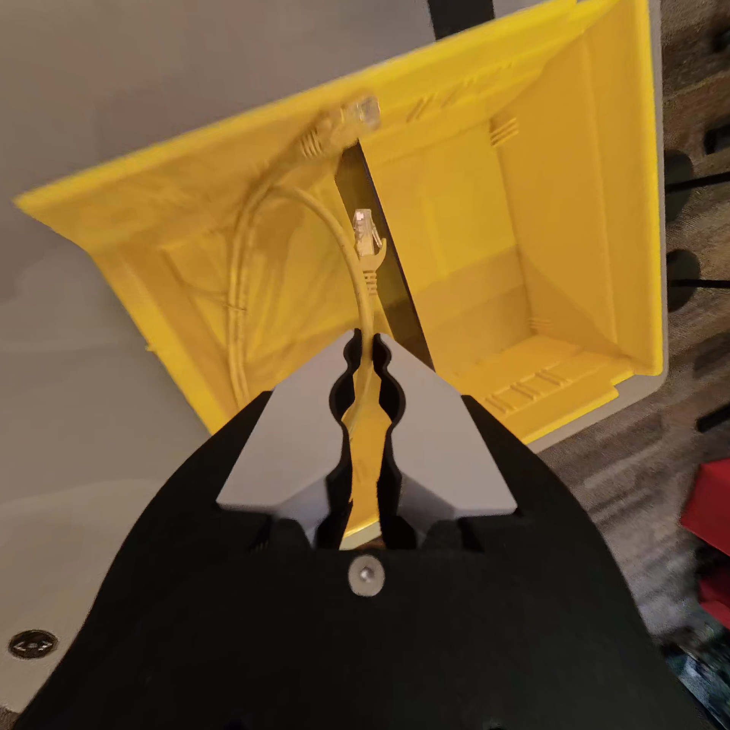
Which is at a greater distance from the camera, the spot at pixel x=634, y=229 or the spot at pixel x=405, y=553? Of the spot at pixel x=634, y=229 and the spot at pixel x=405, y=553, the one with the larger depth is the spot at pixel x=634, y=229.
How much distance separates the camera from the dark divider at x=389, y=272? The camera depth at the dark divider at x=389, y=272 is 23.1 cm.
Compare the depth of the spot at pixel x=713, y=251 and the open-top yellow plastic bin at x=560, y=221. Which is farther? Seen from the camera, of the spot at pixel x=713, y=251 and the open-top yellow plastic bin at x=560, y=221 the further one is the spot at pixel x=713, y=251.
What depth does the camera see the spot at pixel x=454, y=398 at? Along the camera's viewing axis, the spot at pixel x=454, y=398 is 9.3 cm out.
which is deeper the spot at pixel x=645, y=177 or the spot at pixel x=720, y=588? As for the spot at pixel x=645, y=177 and the spot at pixel x=720, y=588, the farther away is the spot at pixel x=720, y=588.
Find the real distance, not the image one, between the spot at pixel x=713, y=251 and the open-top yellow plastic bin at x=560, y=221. The spot at pixel x=713, y=251 and the open-top yellow plastic bin at x=560, y=221 sit about 167.9 cm from each other.
